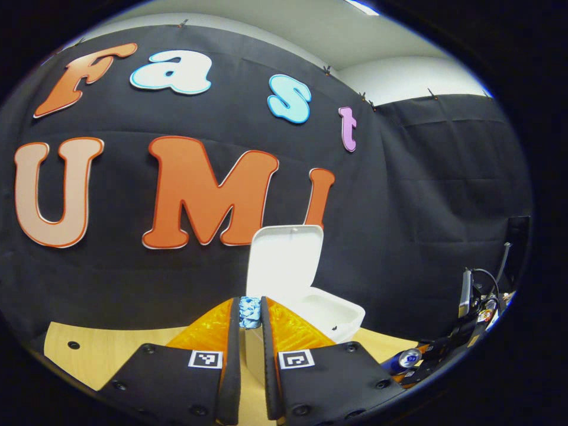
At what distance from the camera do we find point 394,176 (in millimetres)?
907

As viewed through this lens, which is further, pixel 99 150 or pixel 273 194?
pixel 273 194

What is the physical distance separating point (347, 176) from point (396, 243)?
1.542ft

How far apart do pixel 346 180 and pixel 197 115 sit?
0.69 meters

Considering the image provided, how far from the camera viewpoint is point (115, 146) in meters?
0.27

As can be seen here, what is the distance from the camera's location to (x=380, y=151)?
3.117ft

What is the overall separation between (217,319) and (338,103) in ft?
3.28

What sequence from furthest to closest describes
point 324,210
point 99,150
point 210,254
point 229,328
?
point 324,210, point 210,254, point 99,150, point 229,328

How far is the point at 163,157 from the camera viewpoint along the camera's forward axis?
1.144 ft

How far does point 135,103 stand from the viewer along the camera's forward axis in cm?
26.7

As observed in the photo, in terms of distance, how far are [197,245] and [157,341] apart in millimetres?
394

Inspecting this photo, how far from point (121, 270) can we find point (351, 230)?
924 mm

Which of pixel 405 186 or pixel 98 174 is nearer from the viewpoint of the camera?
pixel 98 174

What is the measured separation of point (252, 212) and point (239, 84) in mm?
455

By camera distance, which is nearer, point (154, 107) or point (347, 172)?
point (154, 107)

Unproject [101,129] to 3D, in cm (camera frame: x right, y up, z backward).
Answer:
(-38.6, 22.3, -22.8)

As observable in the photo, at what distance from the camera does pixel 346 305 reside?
362 mm

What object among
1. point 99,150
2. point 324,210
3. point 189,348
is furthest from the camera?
point 324,210

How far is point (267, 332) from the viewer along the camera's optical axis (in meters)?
0.08

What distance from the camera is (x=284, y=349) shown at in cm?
6.9

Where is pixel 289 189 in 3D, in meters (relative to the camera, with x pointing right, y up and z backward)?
(0.018, 0.086, -0.614)

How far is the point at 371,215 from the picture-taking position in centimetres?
90.6

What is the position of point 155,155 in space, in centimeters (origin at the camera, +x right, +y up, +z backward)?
(-28.1, 15.1, -33.5)
